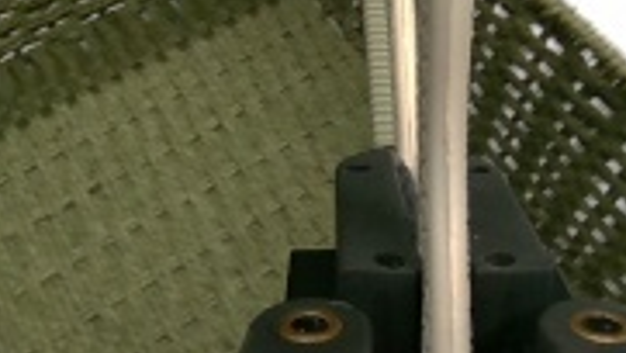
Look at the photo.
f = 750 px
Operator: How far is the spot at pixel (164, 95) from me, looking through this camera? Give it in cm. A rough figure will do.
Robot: 36 centimeters
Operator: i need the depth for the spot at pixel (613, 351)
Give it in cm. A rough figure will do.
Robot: 7 centimeters
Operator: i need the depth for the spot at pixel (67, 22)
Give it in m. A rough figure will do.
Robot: 0.37 meters
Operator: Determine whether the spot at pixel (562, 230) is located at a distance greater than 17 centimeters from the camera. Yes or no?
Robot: yes
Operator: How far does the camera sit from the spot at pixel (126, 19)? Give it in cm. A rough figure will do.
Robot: 38 centimeters
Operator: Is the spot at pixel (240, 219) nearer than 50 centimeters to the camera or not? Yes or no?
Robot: yes
